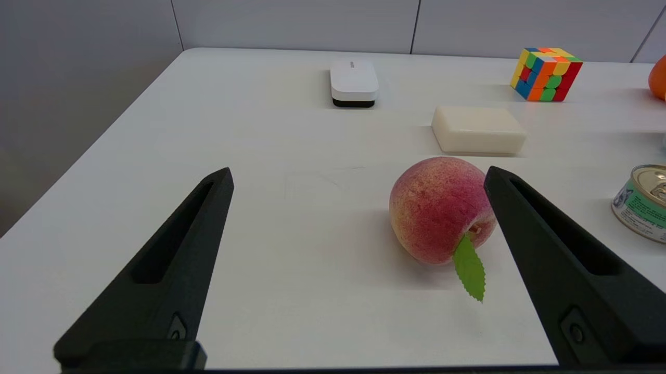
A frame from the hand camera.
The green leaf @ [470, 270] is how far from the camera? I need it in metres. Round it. 0.20 metres
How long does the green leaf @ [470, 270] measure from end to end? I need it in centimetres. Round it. 4 centimetres
